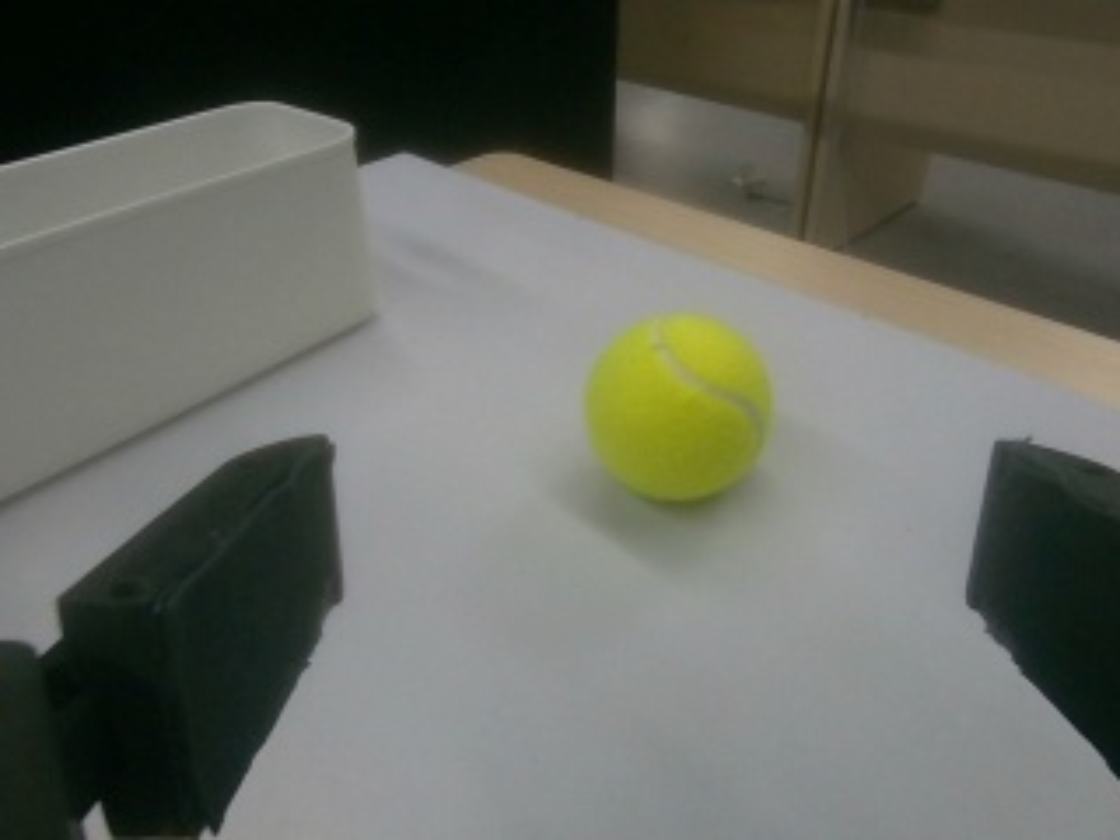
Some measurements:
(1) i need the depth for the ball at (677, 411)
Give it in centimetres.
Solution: 25.0
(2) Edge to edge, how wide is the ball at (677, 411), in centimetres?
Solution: 6.4
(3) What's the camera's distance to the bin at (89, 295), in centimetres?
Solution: 28.7
